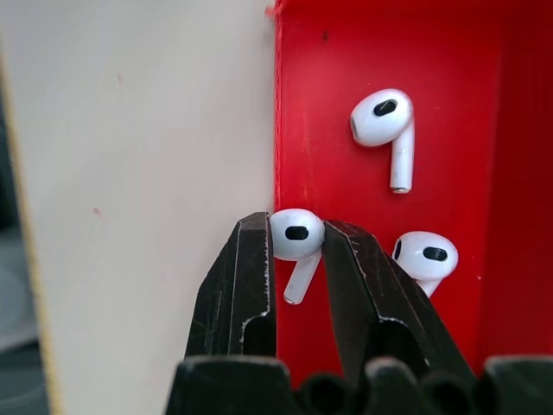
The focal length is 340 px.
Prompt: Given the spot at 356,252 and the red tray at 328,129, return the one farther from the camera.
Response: red tray at 328,129

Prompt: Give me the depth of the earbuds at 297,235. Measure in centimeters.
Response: 9.8

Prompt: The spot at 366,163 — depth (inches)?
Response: 4.5

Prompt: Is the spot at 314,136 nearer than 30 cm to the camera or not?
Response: Yes

